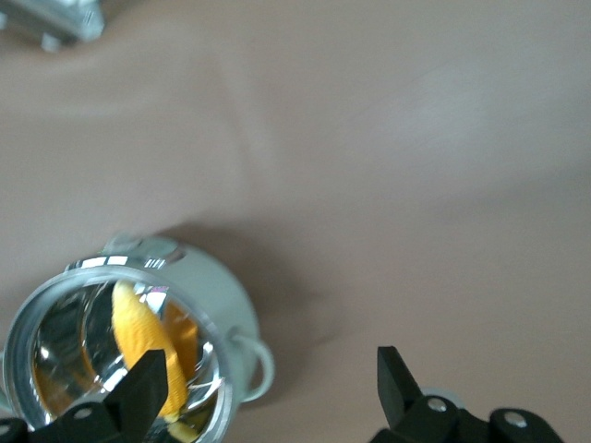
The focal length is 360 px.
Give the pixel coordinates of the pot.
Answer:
(270, 378)

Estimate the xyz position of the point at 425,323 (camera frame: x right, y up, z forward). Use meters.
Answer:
(0.161, -0.127, 0.450)

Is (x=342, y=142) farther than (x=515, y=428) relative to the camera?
Yes

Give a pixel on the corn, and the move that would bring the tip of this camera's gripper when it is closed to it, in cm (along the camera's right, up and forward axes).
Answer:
[139,335], offset (-15.1, -5.6, 20.0)

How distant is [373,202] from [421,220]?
0.062 metres

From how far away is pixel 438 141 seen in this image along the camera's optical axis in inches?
16.46

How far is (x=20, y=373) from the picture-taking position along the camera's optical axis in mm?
368

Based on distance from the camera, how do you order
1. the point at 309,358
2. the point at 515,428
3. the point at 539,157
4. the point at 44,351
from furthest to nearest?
the point at 309,358, the point at 539,157, the point at 44,351, the point at 515,428

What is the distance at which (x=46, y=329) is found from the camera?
0.382m

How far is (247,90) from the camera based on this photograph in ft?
1.415

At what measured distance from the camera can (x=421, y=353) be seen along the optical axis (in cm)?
45.6

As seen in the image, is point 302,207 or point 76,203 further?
point 76,203

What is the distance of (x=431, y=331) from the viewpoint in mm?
451

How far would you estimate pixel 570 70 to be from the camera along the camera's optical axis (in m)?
0.394

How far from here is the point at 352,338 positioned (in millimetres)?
463

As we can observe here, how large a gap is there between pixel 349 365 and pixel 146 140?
0.392 metres

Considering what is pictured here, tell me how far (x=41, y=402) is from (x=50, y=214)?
0.776 feet

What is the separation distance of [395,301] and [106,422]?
396mm

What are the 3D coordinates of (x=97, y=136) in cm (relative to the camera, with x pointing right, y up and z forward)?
(-25.9, 11.2, 45.8)
